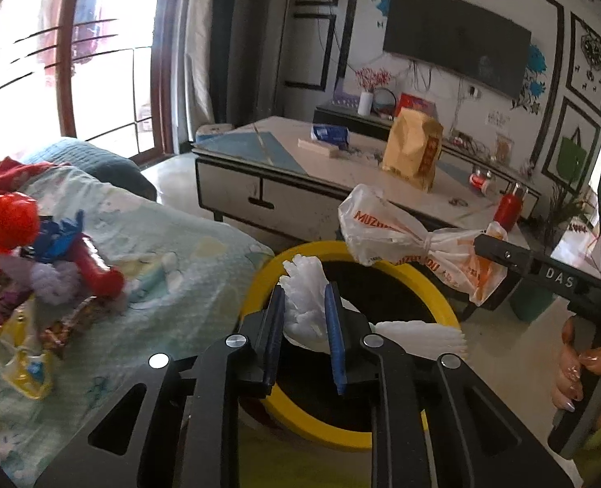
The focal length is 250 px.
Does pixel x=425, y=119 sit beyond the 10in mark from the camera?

yes

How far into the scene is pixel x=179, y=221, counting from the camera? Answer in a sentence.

Looking through the camera, pixel x=179, y=221 is about 11.0in away.

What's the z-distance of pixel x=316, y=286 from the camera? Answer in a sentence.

From where the picture was taken, pixel x=316, y=286 is about 5.2in away.

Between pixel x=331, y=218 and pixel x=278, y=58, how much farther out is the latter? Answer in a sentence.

Along the optical axis, pixel x=278, y=58 lies beyond pixel x=331, y=218 by 37.2in.

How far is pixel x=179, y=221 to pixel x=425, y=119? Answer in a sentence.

Pixel x=179, y=221 and pixel x=425, y=119 sit about 30.0in from each other.

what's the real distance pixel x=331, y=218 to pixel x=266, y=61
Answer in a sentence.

The distance of pixel x=331, y=218 from pixel x=266, y=61 is about 72.0in.

